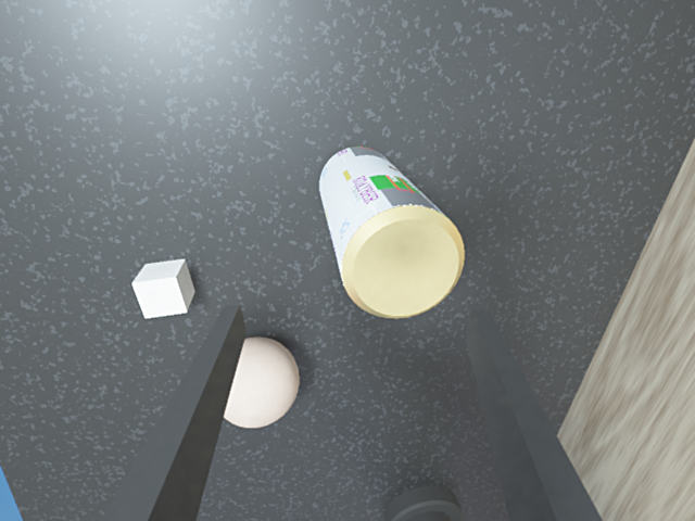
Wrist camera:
### Distance from the end of the fingers to the ball located at (262,383), please.
Around 0.161 m, I'd say.

### Tell the distance of the fingers tips to the can located at (388,236).
0.036 m away.

### Looking at the image, is the block located at (164,288) situated on the gripper's left or right?
Easy: left.

### 0.2 m forward along the gripper axis — would that still leave it short of the block located at (164,288)? True or false?
false

### The spot at (683,21) sideways from the fingers: how far?
0.215 m right to line up with the spot at (683,21).

### You're trying to reach the spot at (576,331). Move left or right?
Easy: right.

